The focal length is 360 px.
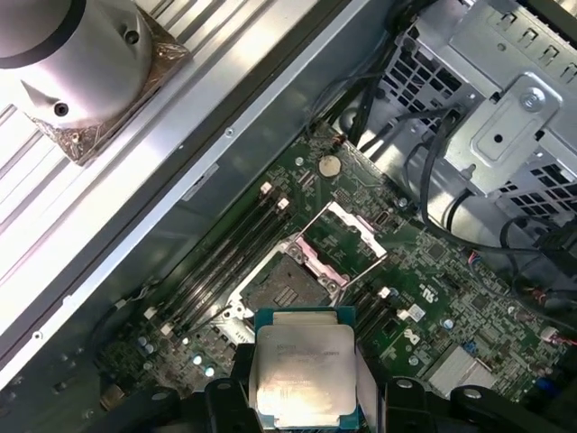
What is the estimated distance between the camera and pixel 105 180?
1.170 ft

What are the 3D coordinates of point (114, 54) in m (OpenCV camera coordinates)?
(-0.148, -0.143, 0.306)

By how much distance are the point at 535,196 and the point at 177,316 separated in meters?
0.32

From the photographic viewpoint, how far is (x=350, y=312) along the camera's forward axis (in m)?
0.17

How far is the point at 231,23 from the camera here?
0.36 meters

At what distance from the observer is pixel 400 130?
34.3 centimetres

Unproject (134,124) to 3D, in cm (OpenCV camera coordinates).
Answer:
(-15.3, -9.6, 35.9)

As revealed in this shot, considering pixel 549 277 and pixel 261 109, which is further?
pixel 549 277

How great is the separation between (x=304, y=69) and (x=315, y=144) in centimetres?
14.7

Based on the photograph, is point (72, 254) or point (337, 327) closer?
point (337, 327)

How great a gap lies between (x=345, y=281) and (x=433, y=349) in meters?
0.10

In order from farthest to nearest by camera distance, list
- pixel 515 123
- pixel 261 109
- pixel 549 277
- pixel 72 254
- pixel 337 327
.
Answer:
pixel 72 254 → pixel 549 277 → pixel 515 123 → pixel 261 109 → pixel 337 327

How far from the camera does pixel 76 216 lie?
13.99 inches

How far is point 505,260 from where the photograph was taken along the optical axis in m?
0.33

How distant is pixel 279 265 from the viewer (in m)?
0.32

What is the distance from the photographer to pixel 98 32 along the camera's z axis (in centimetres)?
28.7

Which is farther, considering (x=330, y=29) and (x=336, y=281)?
(x=336, y=281)

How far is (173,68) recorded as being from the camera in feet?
1.15

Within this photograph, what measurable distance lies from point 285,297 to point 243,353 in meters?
0.17

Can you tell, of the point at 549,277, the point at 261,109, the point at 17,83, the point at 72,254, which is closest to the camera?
the point at 261,109

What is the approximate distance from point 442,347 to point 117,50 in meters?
0.39

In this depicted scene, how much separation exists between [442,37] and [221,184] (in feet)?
0.62

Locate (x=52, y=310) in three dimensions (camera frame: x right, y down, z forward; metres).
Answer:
(-0.115, 0.045, 0.175)
